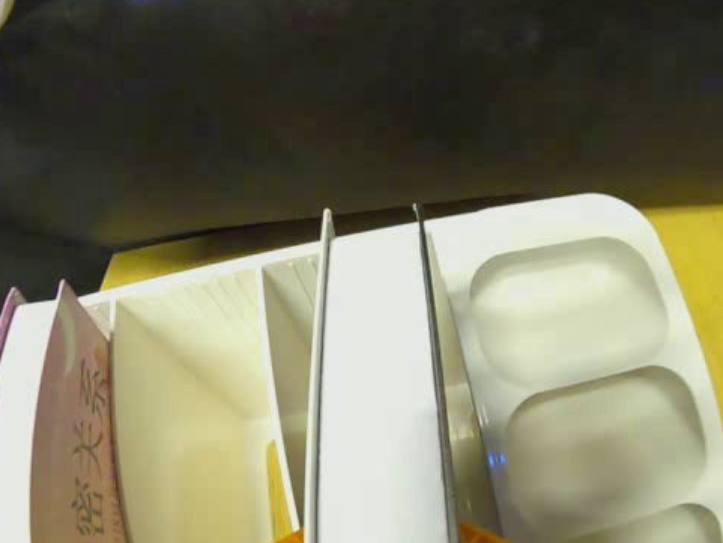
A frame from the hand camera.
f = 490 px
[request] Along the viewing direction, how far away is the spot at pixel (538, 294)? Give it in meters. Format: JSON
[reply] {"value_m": 0.219}
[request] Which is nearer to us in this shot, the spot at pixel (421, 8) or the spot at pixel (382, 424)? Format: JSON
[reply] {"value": "spot at pixel (382, 424)"}
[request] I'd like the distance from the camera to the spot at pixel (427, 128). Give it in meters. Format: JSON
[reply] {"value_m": 0.341}
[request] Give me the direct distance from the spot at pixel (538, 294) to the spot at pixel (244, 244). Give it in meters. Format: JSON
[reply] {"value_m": 0.347}
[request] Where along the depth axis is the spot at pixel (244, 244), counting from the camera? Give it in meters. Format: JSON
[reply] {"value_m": 0.496}
